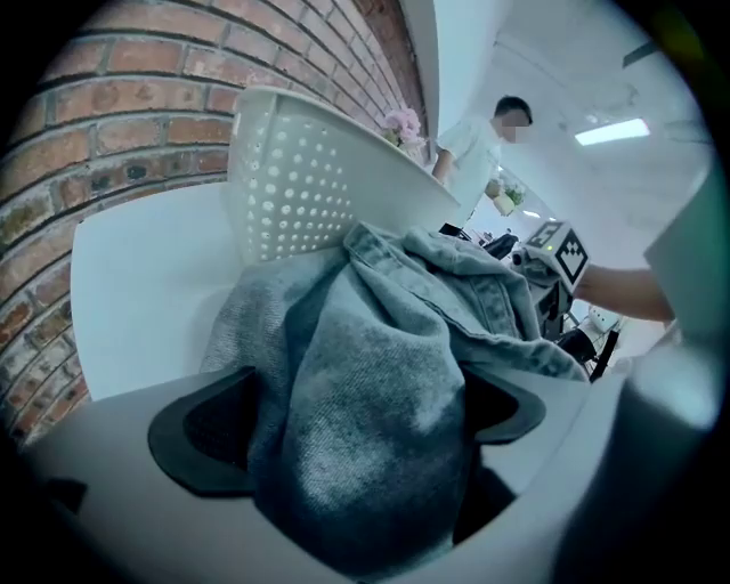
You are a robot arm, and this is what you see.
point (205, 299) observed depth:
4.2 inches
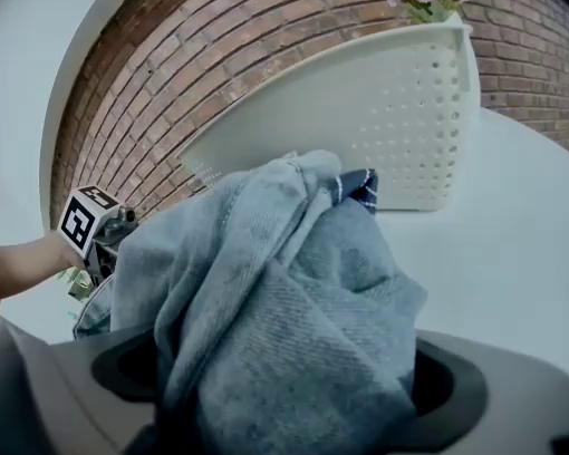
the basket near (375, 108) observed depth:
3.7 inches
